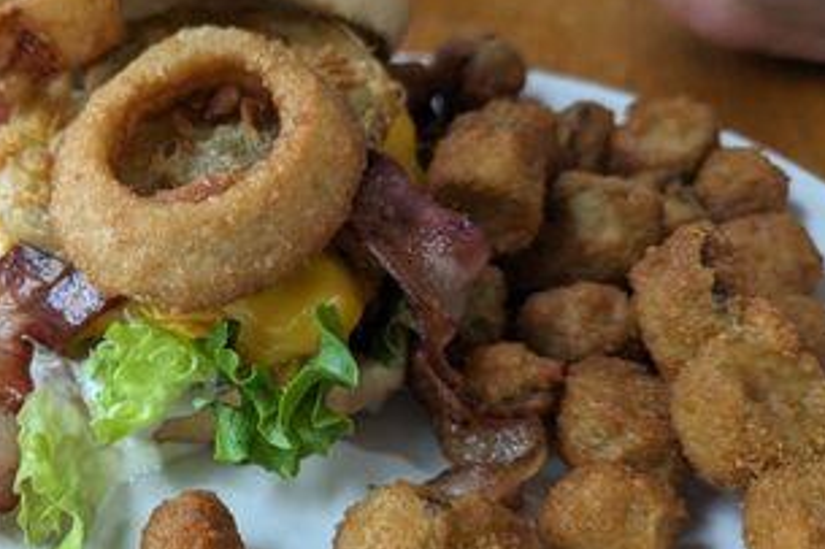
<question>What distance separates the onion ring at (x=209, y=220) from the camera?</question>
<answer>44.3 cm</answer>
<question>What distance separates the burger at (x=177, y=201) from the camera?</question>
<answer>45.0 cm</answer>
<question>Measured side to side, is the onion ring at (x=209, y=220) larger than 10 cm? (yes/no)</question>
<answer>no</answer>
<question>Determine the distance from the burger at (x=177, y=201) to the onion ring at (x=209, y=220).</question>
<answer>1.2 cm</answer>
